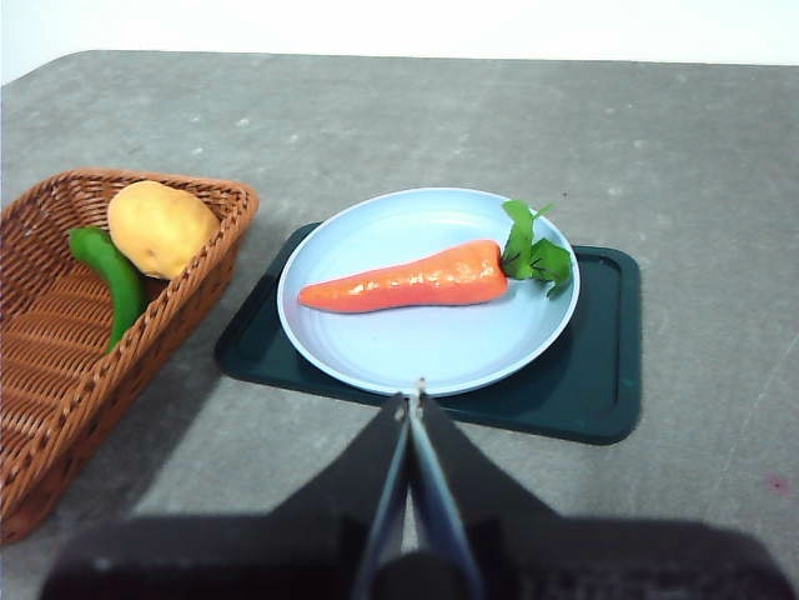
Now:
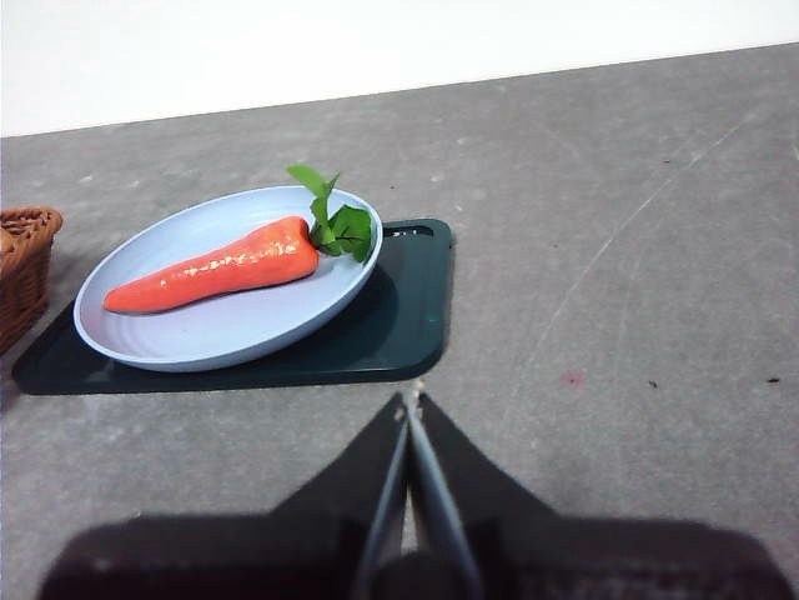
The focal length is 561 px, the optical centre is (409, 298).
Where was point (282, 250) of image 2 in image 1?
[476, 276]
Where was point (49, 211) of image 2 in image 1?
[246, 191]
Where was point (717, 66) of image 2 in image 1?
out of view
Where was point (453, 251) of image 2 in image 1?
[641, 295]
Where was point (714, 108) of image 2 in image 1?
out of view
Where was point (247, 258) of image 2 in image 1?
[441, 278]
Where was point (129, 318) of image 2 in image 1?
[319, 314]
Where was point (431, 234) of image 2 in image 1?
[617, 270]
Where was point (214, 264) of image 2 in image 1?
[408, 279]
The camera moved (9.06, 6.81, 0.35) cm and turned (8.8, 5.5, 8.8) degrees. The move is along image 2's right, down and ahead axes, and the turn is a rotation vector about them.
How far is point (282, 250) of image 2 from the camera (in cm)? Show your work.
In image 1: (476, 276)
Lens distortion: small
Corrected for the turn = (476, 276) rotated by (-8.8, -5.5, -8.8) degrees = (425, 356)
Parallax in x = 425 - 282 = 143 px
Pixels from centre = 425 - 409 = 16 px
Depth = (focal length * move right - pixels from centre * move ahead) / parallax = (561 * 9.06 - 16 * 0.35) / 143 = (5082.66 - 5.6) / 143 = 5077.06 / 143 = 35.5 cm
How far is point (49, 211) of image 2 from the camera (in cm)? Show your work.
In image 1: (246, 191)
Lens distortion: small
Corrected for the turn = (246, 191) rotated by (-8.8, -5.5, -8.8) degrees = (180, 307)
Parallax in x = 180 - 49 = 131 px
Pixels from centre = 180 - 409 = -229 px
Depth = (focal length * move right - pixels from centre * move ahead) / parallax = (561 * 9.06 - (-229) * 0.35) / 131 = (5082.66 - (-80.15)) / 131 = 5162.81 / 131 = 39.4 cm
